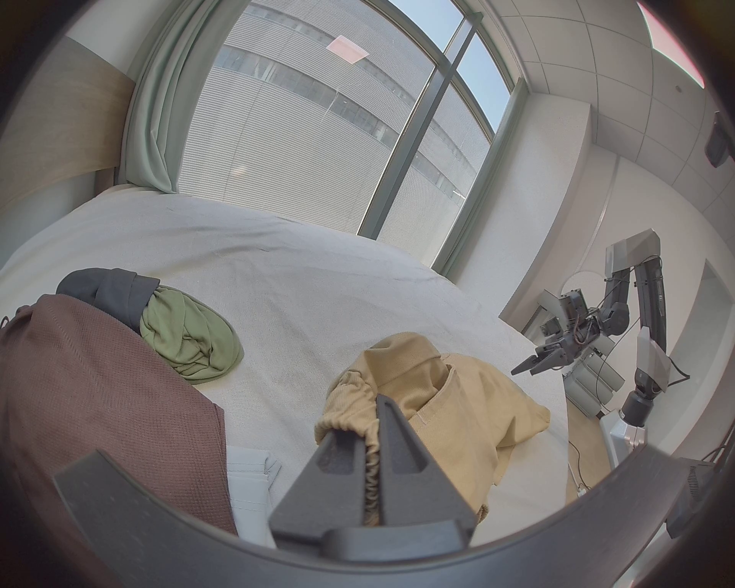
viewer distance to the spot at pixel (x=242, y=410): 16 cm
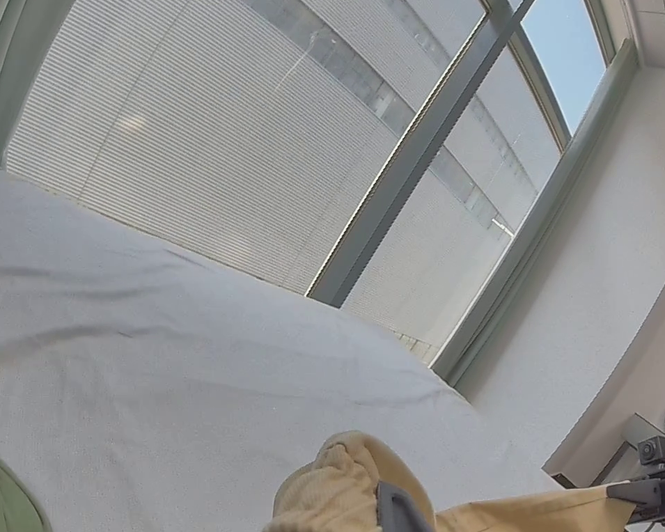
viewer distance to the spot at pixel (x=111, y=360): 44 cm
